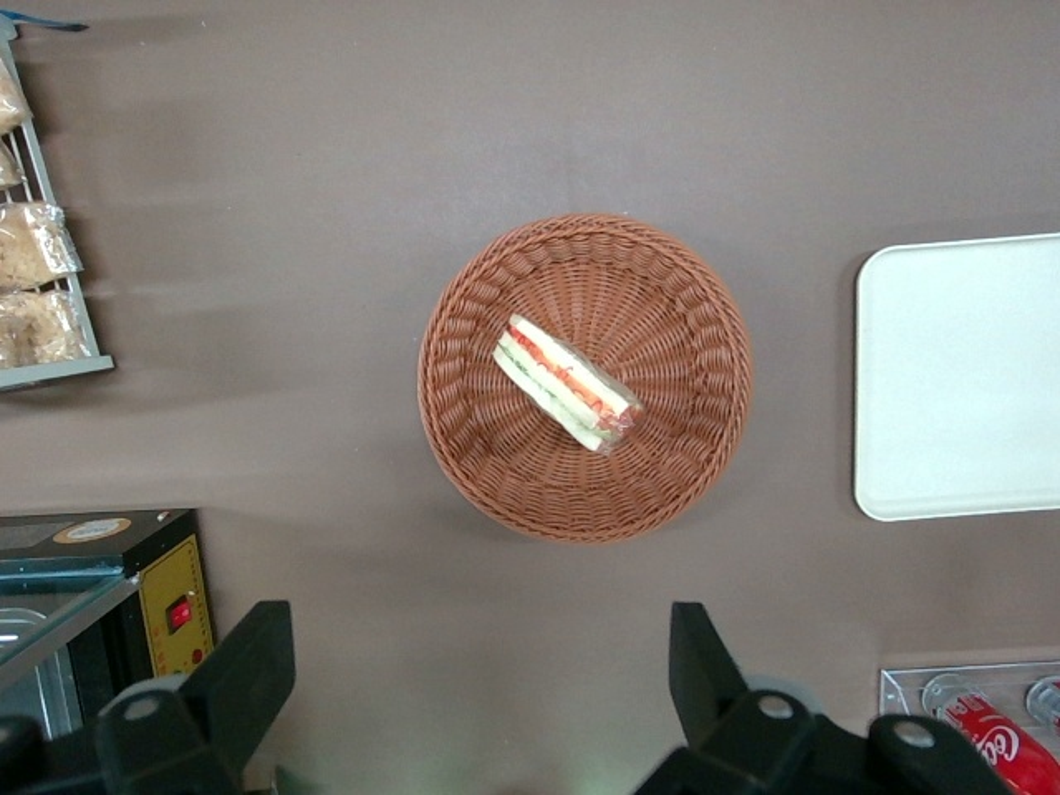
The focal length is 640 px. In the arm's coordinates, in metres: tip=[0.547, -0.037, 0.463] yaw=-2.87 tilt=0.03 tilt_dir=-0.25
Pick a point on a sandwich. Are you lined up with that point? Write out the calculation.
Sandwich: pixel (567, 385)
Where the gripper would land: (529, 399)
Gap right in the image ≈ 0.031 m
Gap up in the image ≈ 0.014 m
Image right, in the arm's axes = (cos(yaw), sin(yaw)) = (cos(-2.87), sin(-2.87)) = (-0.963, -0.268)
Image up, in the arm's axes = (-sin(yaw), cos(yaw)) = (0.268, -0.963)
Move = gap right × image right + gap up × image up = 0.031 × (-0.963, -0.268) + 0.014 × (0.268, -0.963) = (-0.026, -0.022) m
Target = tip + move = (0.547, -0.037) + (-0.026, -0.022) = (0.521, -0.059) m
Length of the move = √((-0.026)² + (-0.022)²) = 0.034 m
Lined up (within 0.02 m)? 0.034 ≥ 0.02, so no
